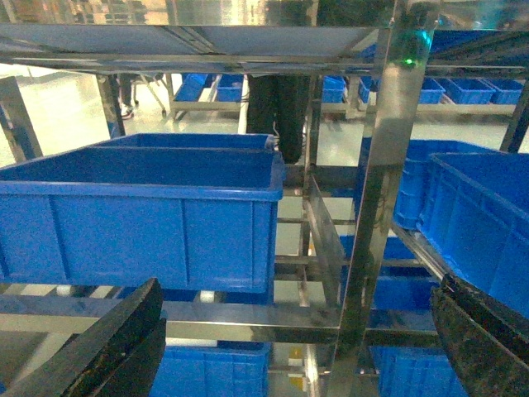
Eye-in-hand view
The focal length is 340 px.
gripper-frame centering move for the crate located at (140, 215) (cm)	left: 19.4 and down: 18.2
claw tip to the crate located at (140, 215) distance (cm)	42.3
